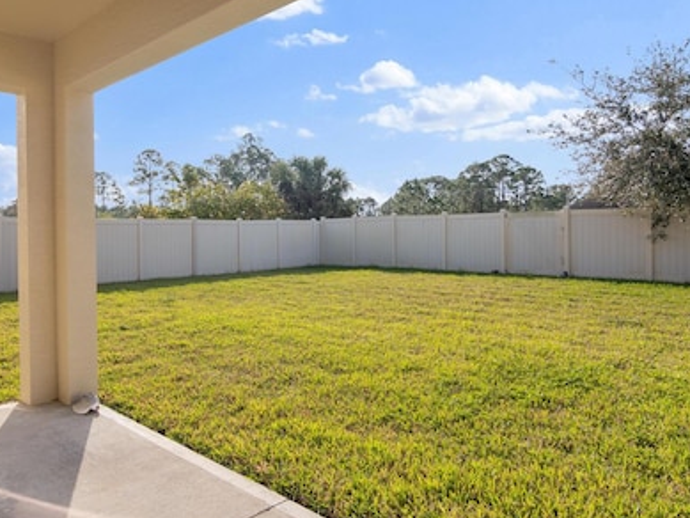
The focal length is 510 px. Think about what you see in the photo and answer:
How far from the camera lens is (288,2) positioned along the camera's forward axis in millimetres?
2484

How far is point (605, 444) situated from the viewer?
3695mm

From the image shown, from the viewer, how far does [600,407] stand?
4428 mm

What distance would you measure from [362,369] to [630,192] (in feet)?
30.9

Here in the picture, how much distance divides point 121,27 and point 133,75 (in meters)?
0.41

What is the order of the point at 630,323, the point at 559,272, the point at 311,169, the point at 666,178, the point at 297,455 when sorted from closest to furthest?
1. the point at 297,455
2. the point at 630,323
3. the point at 666,178
4. the point at 559,272
5. the point at 311,169

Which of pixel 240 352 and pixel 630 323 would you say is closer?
pixel 240 352

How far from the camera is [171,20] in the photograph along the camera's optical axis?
2700 mm

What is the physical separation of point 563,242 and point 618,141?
2.70 meters

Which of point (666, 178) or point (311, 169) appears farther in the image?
point (311, 169)

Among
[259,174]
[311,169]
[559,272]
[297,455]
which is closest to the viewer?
[297,455]

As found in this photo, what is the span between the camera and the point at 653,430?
13.1ft

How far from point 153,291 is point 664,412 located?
29.5 feet

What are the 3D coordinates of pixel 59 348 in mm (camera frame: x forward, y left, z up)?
(4080, 2439, -764)

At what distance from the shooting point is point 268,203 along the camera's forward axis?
2399 centimetres

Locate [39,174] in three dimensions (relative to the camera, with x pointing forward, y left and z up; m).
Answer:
(3.86, 2.52, 0.69)

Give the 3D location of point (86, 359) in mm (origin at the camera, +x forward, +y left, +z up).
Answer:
(4066, 2187, -843)

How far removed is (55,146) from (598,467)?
4.46 m

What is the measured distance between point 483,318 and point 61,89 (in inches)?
254

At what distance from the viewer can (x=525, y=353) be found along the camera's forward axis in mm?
5993

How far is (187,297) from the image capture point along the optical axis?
32.6 ft

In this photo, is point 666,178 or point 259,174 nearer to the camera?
point 666,178

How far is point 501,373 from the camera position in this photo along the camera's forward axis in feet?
17.2
